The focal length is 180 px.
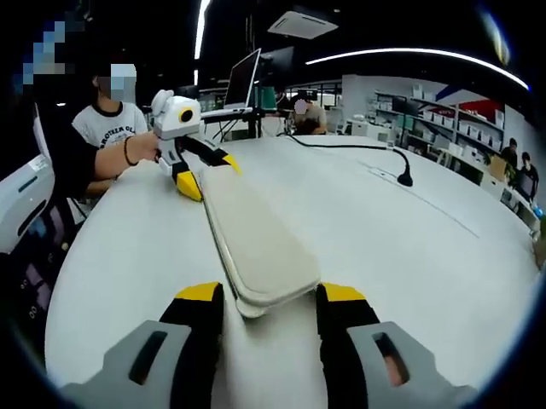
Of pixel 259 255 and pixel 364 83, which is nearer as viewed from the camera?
pixel 259 255

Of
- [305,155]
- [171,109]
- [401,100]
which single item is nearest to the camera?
[171,109]

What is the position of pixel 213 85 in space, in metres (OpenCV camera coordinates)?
(-1.708, -3.566, 4.373)

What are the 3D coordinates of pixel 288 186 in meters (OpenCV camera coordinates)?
(0.028, -0.028, 0.278)

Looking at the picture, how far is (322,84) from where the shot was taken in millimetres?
4808

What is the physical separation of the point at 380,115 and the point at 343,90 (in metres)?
1.563

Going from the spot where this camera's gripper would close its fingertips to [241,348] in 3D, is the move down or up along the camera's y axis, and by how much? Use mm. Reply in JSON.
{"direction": "down", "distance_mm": 32}

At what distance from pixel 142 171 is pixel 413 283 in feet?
1.818

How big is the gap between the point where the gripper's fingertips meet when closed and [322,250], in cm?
4.8

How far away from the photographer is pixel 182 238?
16.9 cm

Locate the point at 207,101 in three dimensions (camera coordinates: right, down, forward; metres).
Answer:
(-1.649, -2.690, 3.981)

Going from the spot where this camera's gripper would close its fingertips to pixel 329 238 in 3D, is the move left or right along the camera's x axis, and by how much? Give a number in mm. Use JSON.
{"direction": "right", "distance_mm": 48}

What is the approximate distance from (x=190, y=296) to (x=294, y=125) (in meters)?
2.279

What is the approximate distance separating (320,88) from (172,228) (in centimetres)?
631.1

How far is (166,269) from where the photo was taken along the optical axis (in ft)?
0.431

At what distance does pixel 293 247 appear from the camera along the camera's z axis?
4.76 inches

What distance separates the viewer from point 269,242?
0.127m

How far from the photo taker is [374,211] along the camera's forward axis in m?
0.212

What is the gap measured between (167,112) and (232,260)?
0.794ft

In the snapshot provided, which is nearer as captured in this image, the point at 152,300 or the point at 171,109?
the point at 152,300

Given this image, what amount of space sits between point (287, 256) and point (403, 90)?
542.3cm

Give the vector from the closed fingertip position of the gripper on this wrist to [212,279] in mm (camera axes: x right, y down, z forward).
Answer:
(-57, 4, 0)

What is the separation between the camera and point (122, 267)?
0.405 feet

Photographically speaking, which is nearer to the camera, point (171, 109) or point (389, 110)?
point (171, 109)

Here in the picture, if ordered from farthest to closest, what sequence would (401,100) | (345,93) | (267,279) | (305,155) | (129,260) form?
(345,93) > (401,100) > (305,155) > (129,260) > (267,279)

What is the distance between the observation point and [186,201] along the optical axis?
237 millimetres

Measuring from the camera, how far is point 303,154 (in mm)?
450
